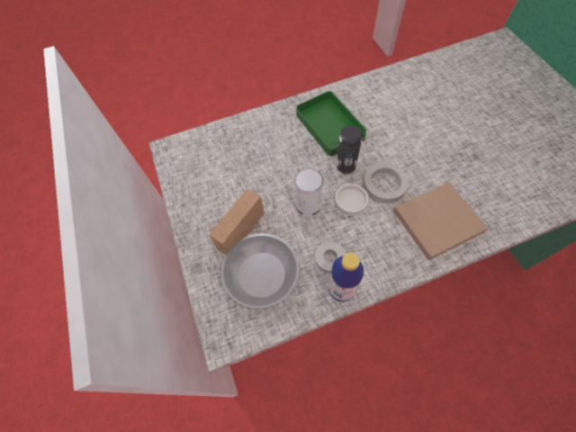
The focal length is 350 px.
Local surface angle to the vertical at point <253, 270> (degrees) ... 90°
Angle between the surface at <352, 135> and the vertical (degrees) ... 89°
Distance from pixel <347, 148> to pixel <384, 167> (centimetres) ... 13.3 cm
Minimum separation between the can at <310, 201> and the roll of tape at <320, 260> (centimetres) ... 8.0 cm
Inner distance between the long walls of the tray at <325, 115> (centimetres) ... 11.8 cm
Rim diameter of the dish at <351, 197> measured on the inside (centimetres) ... 7.3 cm
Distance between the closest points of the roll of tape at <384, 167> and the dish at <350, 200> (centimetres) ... 0.7 cm
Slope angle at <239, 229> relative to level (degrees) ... 89°
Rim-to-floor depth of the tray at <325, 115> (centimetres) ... 2.8 cm
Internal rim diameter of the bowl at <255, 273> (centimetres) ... 16.2 cm
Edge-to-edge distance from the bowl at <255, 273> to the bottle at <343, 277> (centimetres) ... 6.8 cm
